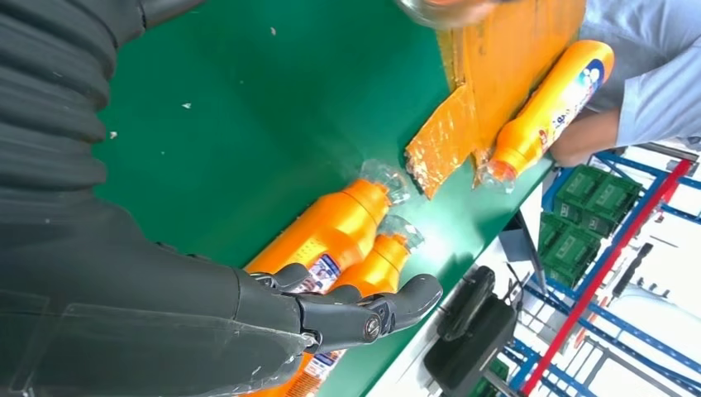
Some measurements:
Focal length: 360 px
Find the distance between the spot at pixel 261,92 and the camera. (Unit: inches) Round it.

12

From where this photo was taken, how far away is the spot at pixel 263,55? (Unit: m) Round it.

0.28

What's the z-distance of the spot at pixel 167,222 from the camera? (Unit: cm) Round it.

29

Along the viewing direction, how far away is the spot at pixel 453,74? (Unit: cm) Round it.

46

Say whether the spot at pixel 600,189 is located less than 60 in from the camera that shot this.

No

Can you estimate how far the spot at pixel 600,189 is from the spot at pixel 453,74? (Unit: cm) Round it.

319

